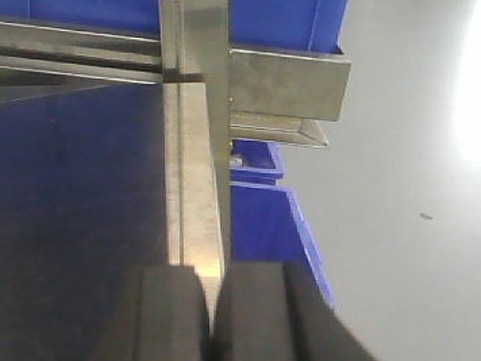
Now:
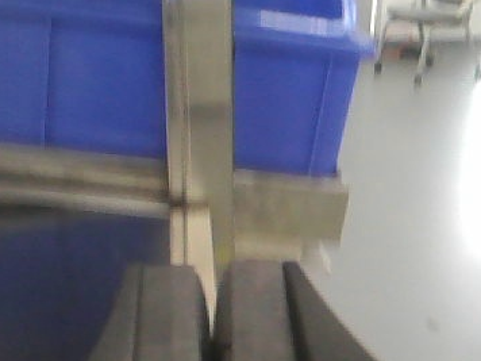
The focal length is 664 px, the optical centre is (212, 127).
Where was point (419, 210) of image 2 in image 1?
[416, 114]
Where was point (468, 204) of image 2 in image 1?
[465, 109]
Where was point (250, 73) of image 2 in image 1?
out of view
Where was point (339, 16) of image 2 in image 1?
out of view
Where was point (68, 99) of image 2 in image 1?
out of view
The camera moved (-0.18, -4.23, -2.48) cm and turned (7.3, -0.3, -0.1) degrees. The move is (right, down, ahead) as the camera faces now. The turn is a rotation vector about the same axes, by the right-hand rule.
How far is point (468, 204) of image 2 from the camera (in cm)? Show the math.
Match in image 1: (465, 109)
Lens distortion: small
Without the rotation = (465, 109) rotated by (-7.3, 0.3, 0.1) degrees = (470, 194)
Parallax in y = 194 - 204 = -10 px
Pixels from centre = 194 - 127 = 67 px
Depth = (focal length * move down - pixels from centre * move ahead) / parallax = (664 * (-4.23) - 67 * (-2.48)) / (-10) = (-2808.72 - (-166.16)) / (-10) = -2642.56 / (-10) = 264.3 cm
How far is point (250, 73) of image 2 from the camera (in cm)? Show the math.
Match in image 1: out of view, so can't triangulate
Depth by eye ~ 69.6 cm
